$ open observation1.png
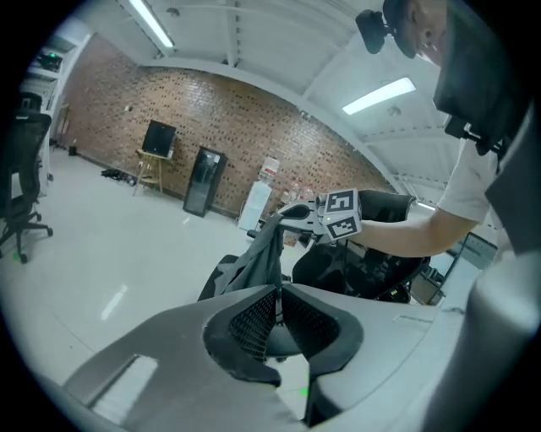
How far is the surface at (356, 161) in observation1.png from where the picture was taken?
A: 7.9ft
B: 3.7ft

A: 7.9ft

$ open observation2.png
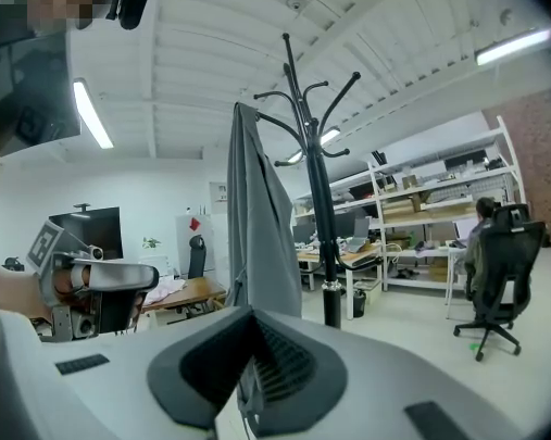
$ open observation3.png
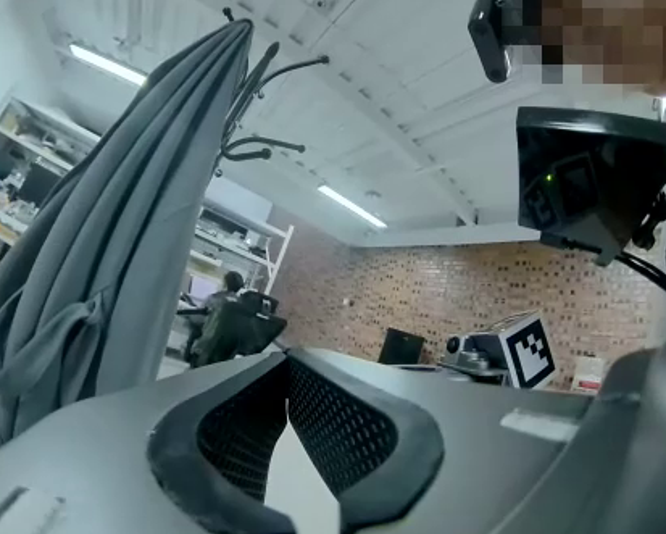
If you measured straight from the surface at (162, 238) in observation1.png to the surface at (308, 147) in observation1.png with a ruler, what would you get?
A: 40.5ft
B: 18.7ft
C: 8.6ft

C: 8.6ft

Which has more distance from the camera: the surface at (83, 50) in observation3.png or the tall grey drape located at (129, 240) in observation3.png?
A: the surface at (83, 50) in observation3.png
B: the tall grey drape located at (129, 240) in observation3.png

A: the surface at (83, 50) in observation3.png

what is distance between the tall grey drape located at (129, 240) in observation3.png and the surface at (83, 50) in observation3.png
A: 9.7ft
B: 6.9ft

A: 9.7ft

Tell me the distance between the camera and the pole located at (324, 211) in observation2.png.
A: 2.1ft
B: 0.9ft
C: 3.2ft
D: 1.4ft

D: 1.4ft

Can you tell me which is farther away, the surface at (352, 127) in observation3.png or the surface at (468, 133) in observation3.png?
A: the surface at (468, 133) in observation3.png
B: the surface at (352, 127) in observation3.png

B: the surface at (352, 127) in observation3.png

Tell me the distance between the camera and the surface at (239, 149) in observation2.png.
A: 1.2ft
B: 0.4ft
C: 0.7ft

A: 1.2ft

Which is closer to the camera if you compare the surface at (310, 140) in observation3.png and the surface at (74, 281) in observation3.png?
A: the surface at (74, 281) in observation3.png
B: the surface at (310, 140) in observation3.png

A: the surface at (74, 281) in observation3.png

